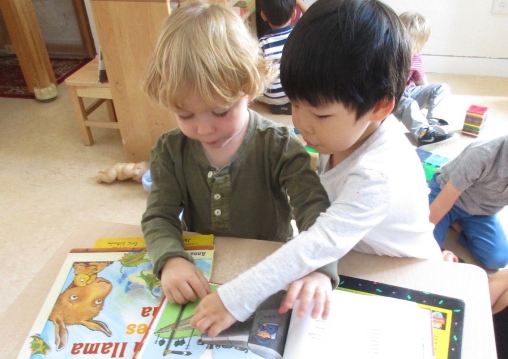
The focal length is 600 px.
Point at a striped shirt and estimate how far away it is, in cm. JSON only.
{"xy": [274, 55], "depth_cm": 218.2}
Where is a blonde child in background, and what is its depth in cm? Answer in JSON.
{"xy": [422, 92], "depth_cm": 223.7}
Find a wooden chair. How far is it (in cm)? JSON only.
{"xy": [92, 90], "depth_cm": 198.9}
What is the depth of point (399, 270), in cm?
111.5
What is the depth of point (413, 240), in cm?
116.0
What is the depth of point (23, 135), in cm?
219.8
